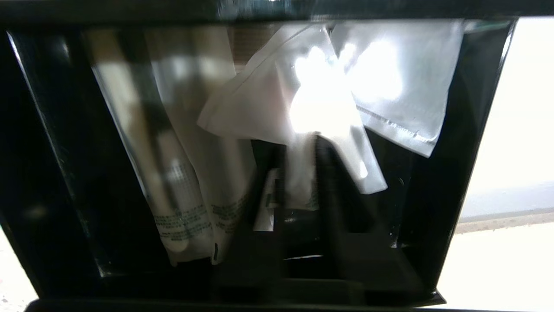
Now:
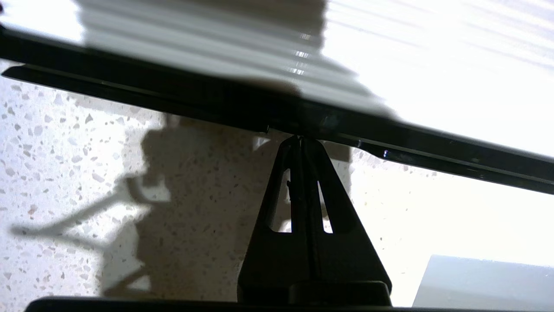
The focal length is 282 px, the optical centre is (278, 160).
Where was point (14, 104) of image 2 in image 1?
out of view
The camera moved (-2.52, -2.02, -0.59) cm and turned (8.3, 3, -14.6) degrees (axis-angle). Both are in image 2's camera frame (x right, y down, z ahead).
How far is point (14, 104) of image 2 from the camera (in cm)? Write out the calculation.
In image 1: out of view, so can't triangulate
Depth ≈ 14.4 cm
